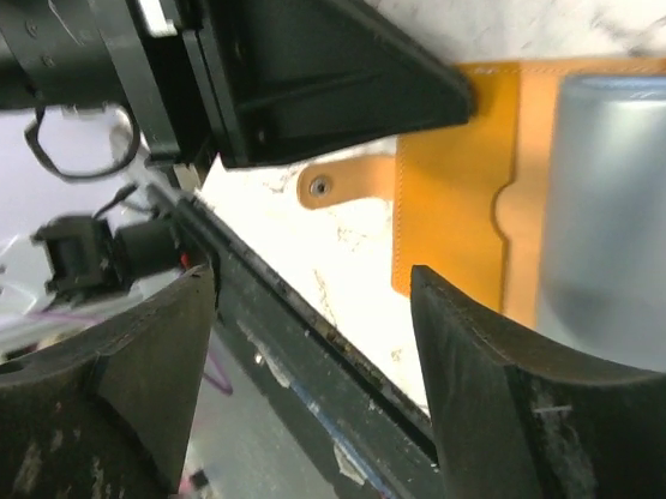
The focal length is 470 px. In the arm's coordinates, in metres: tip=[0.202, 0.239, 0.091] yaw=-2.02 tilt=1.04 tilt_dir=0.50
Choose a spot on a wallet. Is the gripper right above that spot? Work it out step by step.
Wallet: at (467, 186)
Spot straight below the gripper: (466, 224)
Error right in the image ≈ -0.001 m
Error up in the image ≈ 0.015 m
Image right, in the arm's axes = (cos(yaw), sin(yaw)) = (cos(-2.02), sin(-2.02)) = (-0.434, -0.901)
Image up, in the arm's axes = (-sin(yaw), cos(yaw)) = (0.901, -0.434)
Move = error right × image right + error up × image up = -0.001 × (-0.434, -0.901) + 0.015 × (0.901, -0.434) = (0.014, -0.006) m
Goal = tip + move = (0.202, 0.239) + (0.014, -0.006) = (0.216, 0.233) m
Length of the move = √(0.014² + (-0.006)²) = 0.015 m
Lined up (within 0.02 m)? 0.015 < 0.02, so yes
